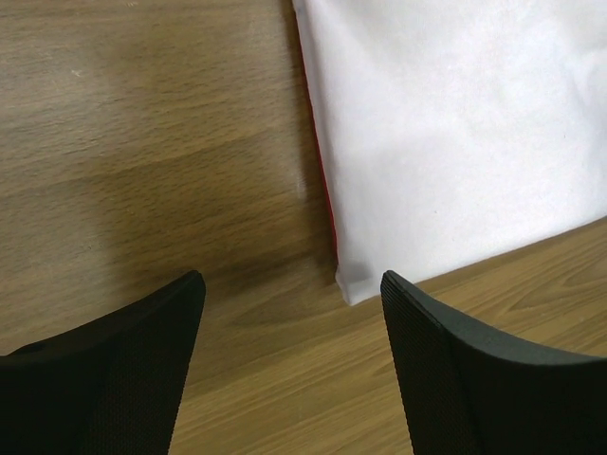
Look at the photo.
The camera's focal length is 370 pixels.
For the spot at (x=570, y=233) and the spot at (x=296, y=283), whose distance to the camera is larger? spot at (x=570, y=233)
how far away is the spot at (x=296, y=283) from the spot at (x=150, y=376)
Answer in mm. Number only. 85
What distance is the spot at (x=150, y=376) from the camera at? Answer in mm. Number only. 98
